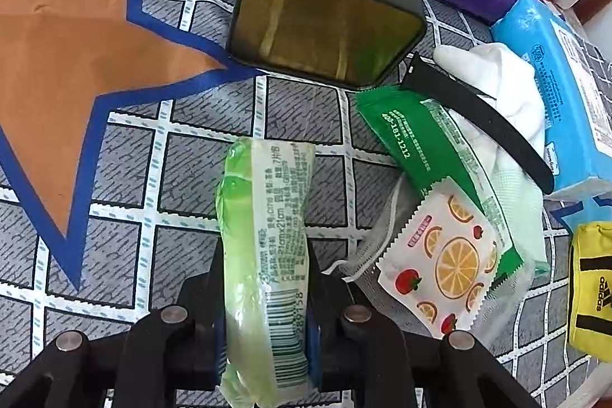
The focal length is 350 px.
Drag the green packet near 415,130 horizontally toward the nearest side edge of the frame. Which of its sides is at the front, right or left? right
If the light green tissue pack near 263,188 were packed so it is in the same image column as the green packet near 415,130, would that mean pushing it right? yes
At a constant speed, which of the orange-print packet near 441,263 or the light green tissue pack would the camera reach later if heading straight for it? the orange-print packet
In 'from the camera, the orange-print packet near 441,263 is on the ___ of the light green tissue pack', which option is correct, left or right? right
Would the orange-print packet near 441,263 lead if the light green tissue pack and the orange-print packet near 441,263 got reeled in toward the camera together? no
